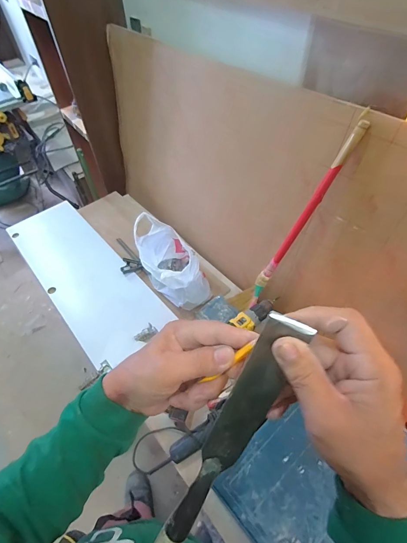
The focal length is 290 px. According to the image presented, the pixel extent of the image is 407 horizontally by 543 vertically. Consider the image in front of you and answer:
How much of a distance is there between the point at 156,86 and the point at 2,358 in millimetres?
1747

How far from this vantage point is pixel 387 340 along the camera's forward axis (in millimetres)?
844

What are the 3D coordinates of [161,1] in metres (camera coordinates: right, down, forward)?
(-0.166, -1.021, 1.179)

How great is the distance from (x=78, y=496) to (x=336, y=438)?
0.943 feet

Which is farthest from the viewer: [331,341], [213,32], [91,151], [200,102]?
[91,151]

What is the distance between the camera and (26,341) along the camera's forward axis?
181.6 cm

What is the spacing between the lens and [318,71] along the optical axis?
2.557ft

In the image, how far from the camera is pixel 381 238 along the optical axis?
755 mm

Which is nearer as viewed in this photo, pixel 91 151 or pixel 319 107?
pixel 319 107

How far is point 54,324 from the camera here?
1.905m

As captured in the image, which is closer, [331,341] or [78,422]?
[331,341]

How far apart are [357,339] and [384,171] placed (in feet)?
2.009

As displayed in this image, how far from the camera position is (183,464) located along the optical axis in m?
0.850

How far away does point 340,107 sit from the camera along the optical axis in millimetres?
697

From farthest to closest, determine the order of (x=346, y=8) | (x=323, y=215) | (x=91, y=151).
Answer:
(x=91, y=151) > (x=323, y=215) > (x=346, y=8)

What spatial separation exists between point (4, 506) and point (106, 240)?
1398 mm

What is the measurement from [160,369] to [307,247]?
774 millimetres

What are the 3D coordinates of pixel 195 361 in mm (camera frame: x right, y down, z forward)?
(-8, 83, 262)

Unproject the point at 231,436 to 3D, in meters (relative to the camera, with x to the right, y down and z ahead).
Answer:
(0.026, 0.154, 0.263)

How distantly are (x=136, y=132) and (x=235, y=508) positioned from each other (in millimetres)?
1642

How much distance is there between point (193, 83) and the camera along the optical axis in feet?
3.472

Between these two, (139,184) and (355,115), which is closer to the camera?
(355,115)

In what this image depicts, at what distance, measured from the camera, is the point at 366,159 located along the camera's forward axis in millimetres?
704
